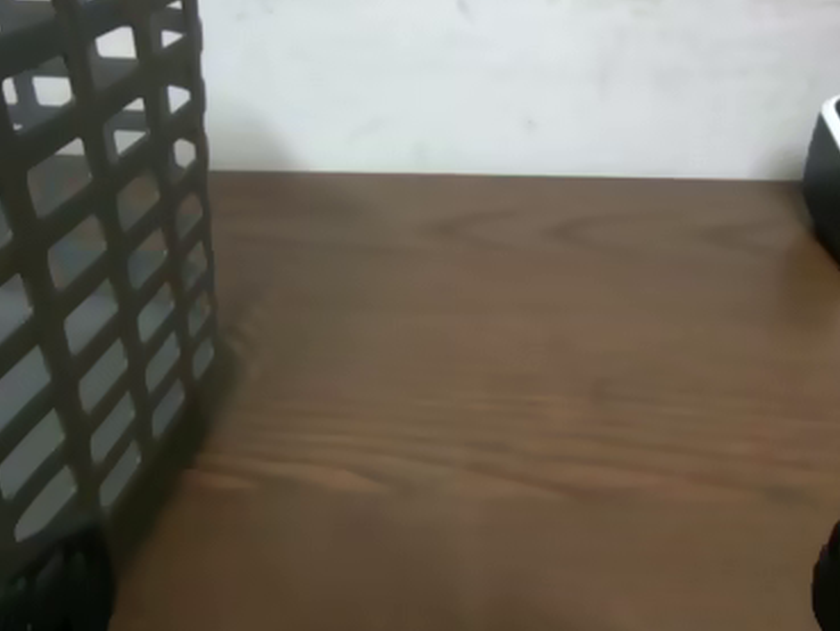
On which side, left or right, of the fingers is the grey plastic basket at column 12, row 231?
Left.
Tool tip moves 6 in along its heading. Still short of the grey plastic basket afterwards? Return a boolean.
False
